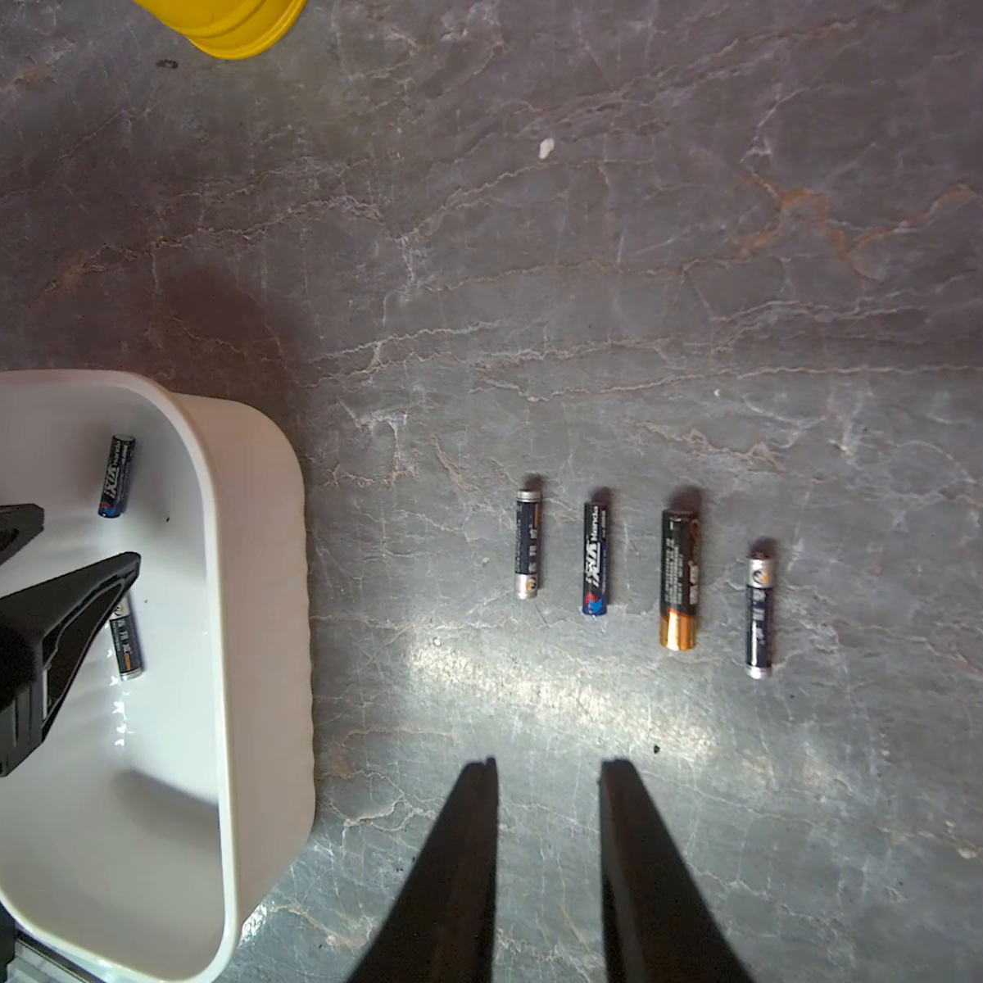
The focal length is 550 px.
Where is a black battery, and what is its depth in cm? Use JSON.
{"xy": [595, 514], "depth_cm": 21.8}
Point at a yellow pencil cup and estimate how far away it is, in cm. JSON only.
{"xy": [241, 38], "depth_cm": 24.3}
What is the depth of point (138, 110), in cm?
27.7
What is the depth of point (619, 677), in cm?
23.0
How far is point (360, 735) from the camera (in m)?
0.272
